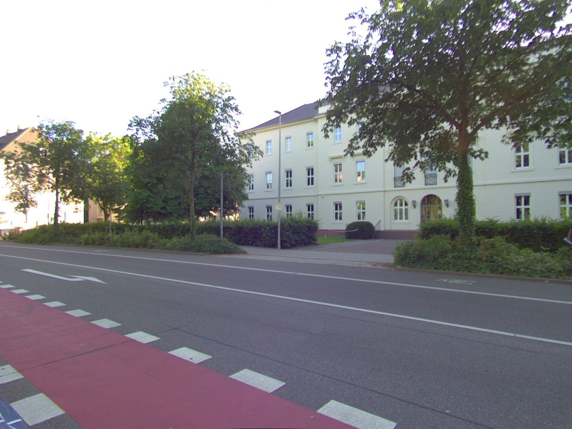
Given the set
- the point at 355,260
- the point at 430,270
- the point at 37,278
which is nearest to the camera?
the point at 37,278

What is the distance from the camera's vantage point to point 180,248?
19358 millimetres

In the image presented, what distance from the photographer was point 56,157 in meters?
29.5

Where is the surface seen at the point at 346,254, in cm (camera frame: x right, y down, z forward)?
(338, 214, 2003)

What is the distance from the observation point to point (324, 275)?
1074 cm

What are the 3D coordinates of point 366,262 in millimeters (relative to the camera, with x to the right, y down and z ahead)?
(3454, 2003, 15565)

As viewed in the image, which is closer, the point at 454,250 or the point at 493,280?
the point at 493,280

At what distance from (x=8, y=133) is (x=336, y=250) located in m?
65.6

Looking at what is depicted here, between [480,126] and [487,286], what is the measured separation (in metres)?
7.65

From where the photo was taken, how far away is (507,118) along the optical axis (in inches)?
420

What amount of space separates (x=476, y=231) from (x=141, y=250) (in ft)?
58.1

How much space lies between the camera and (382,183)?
1373 inches

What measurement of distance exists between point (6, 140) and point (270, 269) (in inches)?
2642

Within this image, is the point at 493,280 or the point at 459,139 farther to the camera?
the point at 459,139

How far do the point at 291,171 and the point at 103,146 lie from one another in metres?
25.1

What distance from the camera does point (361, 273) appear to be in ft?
37.2

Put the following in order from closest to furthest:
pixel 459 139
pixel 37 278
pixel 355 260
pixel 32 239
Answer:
pixel 37 278 < pixel 459 139 < pixel 355 260 < pixel 32 239

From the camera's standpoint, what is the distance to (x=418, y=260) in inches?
488

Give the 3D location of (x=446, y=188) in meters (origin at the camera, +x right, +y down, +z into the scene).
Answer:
(13.82, -2.14, 31.45)

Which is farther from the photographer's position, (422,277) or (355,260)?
(355,260)

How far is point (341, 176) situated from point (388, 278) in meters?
28.2

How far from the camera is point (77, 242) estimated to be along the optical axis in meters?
26.6

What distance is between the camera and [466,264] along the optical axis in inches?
450
